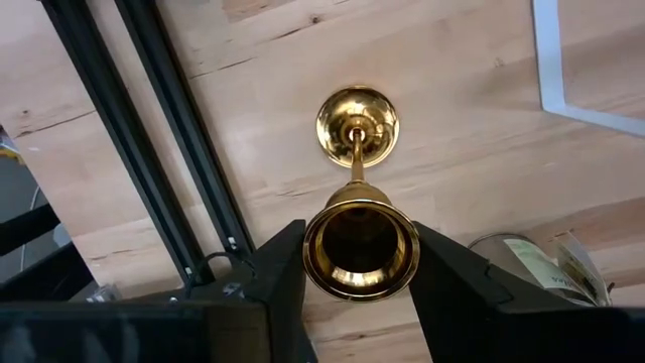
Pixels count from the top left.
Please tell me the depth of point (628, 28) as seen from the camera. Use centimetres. That's 22.8 centimetres.
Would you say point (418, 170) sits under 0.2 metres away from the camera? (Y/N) N
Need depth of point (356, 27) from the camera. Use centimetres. That's 24.7 centimetres.
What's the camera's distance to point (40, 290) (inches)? I'd say 18.8 inches.
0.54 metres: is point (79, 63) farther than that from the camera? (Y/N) N
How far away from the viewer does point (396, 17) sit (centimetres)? Around 24.1 centimetres.
